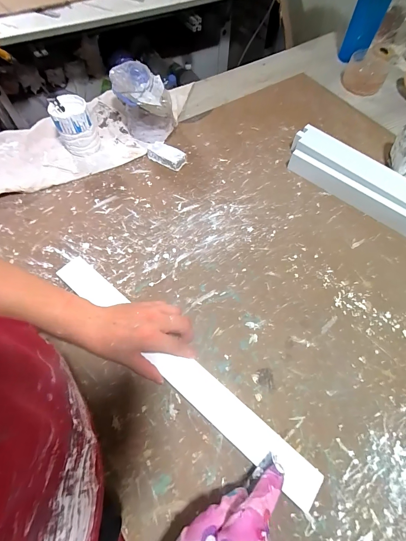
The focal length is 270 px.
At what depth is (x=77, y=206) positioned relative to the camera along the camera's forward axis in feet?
1.621

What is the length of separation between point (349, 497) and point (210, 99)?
2.652 ft

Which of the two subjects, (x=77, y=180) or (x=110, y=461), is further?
(x=77, y=180)

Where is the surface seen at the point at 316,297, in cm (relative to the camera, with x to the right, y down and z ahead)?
(18.2, 4.2, 41.8)

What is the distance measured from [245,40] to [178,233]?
1.728 metres

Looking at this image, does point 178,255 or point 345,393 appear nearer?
point 345,393

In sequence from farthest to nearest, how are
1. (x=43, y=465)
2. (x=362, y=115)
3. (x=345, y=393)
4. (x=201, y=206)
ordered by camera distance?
(x=362, y=115), (x=201, y=206), (x=345, y=393), (x=43, y=465)

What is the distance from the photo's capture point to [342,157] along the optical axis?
513 mm

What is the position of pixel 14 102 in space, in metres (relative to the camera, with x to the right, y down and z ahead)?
(-0.902, -0.813, 1.312)

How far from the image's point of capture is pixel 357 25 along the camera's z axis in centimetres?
63.8

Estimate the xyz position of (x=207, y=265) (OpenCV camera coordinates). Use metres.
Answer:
(0.008, -0.011, 0.443)

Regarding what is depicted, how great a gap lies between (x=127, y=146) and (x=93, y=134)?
0.067 metres

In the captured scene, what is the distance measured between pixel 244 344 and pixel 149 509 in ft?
0.683

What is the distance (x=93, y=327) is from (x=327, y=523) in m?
0.343

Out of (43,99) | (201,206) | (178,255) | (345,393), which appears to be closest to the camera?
(345,393)

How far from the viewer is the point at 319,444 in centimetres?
33.4

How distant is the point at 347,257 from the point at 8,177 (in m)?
0.640

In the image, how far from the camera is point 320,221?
0.485 metres

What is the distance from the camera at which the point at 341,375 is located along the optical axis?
368 millimetres

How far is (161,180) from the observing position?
52.5 cm

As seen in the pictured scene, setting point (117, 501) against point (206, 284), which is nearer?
point (117, 501)

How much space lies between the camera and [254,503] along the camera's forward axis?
9.96 inches

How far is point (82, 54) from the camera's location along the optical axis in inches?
55.99
